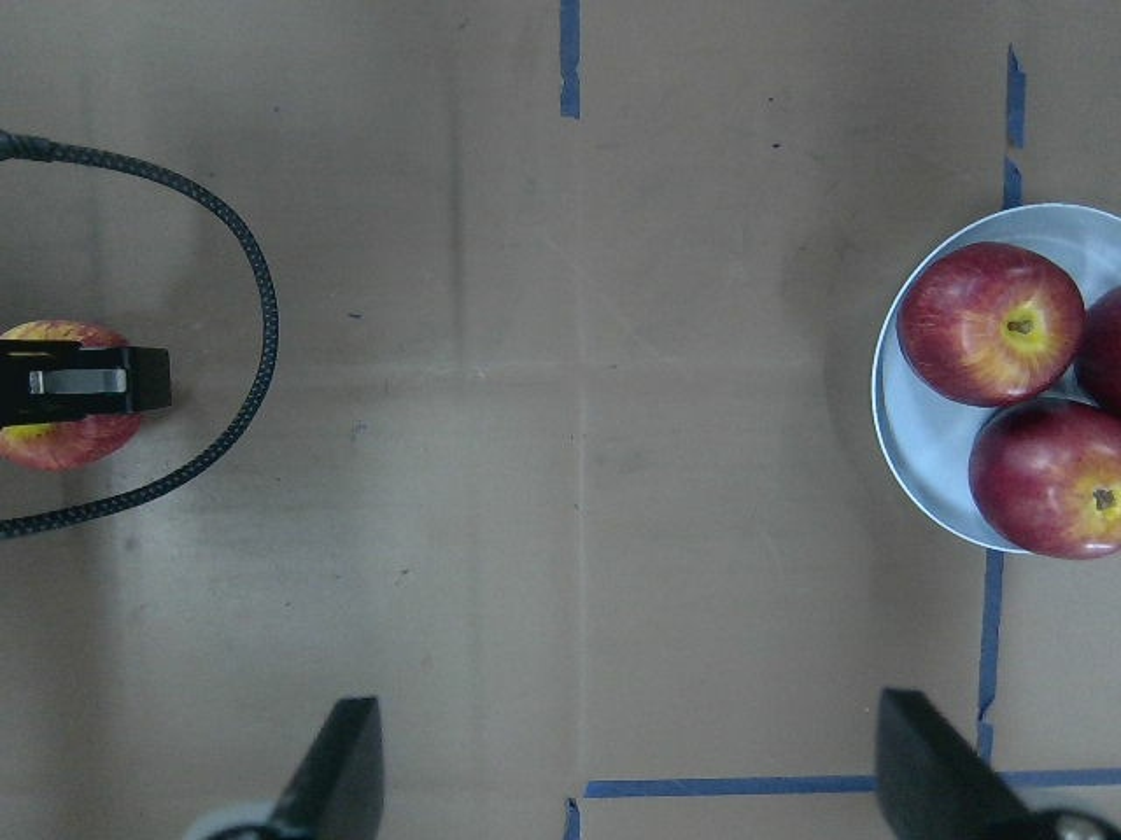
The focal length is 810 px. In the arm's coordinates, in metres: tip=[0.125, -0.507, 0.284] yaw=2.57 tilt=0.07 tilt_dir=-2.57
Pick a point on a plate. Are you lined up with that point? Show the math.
Plate: at (923, 429)
Where the gripper would land: (576, 508)
Error right in the image ~ 0.187 m
Error up in the image ~ 0.038 m
Image right, in the arm's axes = (cos(yaw), sin(yaw)) = (cos(2.57), sin(2.57)) = (-0.841, 0.541)
Image up, in the arm's axes = (-sin(yaw), cos(yaw)) = (-0.541, -0.841)
Move = error right * image right + error up * image up = 0.187 * (-0.841, 0.541) + 0.038 * (-0.541, -0.841) = (-0.178, 0.069) m
Goal = tip + move = (0.125, -0.507) + (-0.178, 0.069) = (-0.053, -0.438) m
Length of the move = sqrt((-0.178)**2 + 0.069**2) = 0.191 m
Lined up (within 0.02 m)? 0.191 >= 0.02, so no
